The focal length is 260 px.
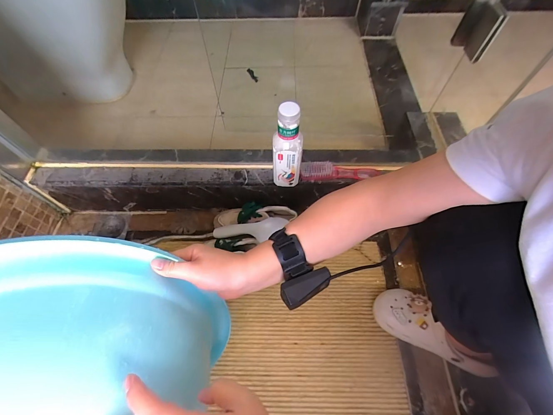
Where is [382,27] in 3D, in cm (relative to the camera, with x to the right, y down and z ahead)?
(48.4, -82.0, 118.9)

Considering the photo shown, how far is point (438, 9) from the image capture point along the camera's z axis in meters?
1.15

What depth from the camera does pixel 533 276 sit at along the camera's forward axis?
0.628 ft

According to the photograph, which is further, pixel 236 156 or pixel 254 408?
pixel 236 156

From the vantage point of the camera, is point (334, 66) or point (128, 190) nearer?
point (128, 190)

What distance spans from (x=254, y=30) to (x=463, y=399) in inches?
58.76

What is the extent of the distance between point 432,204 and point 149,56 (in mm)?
1190

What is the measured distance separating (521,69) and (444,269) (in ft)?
3.53

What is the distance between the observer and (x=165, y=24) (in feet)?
3.67

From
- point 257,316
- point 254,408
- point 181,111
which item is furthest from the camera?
point 181,111

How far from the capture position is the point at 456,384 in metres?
0.54

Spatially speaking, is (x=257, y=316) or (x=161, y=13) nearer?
(x=257, y=316)

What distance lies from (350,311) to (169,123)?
2.730 ft

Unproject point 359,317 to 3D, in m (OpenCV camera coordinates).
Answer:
(0.189, 0.251, 0.599)

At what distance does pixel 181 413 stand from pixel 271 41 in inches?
51.25

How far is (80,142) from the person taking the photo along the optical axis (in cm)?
85.9

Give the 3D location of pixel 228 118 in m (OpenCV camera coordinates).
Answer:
(-0.169, -0.317, 0.926)

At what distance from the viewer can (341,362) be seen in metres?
0.56

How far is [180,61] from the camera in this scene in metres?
1.10

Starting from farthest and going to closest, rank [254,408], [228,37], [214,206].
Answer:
[228,37] → [214,206] → [254,408]

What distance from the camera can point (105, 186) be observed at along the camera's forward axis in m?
0.64

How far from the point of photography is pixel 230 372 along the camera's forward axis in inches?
21.85

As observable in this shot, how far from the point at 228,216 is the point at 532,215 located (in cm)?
58.7
